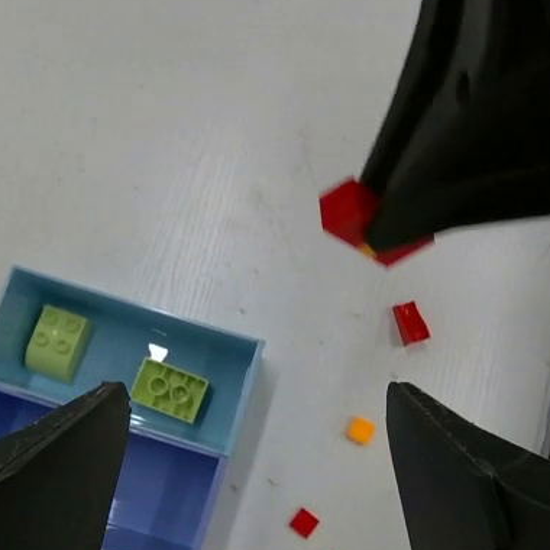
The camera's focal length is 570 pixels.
Question: How far ahead along the tool axis is the yellow-green lego near column 60, row 339 from the TCP?
Options: 16.3 cm | 7.6 cm
Answer: 16.3 cm

Question: left or right of the gripper, the yellow-green lego near column 60, row 339?
Options: left | right
Answer: left

